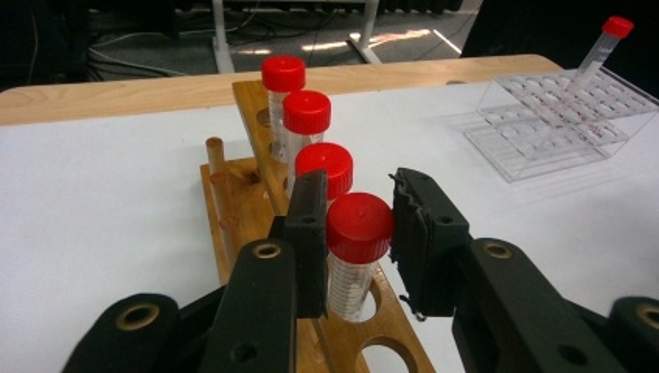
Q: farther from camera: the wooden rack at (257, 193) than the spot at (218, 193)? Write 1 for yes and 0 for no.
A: 1
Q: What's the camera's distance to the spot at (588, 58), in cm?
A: 34.0
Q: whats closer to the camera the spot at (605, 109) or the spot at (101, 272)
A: spot at (101, 272)
